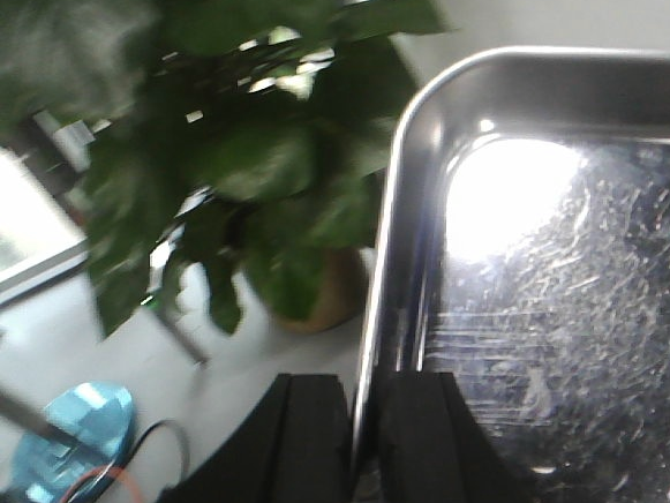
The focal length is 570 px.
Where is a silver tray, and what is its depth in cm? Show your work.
Position in the image: (557, 250)
Edges: (545, 497), (564, 50)
Span in the image = √((564 − 545)² + (497 − 50)²) = 447 px
True span ≈ 11.9 cm
Distance = focal length × true span / span in the image = 570 × 11.9 / 447 = 15.2 cm
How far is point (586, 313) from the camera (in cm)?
14.9
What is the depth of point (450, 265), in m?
0.146
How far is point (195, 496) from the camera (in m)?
0.072
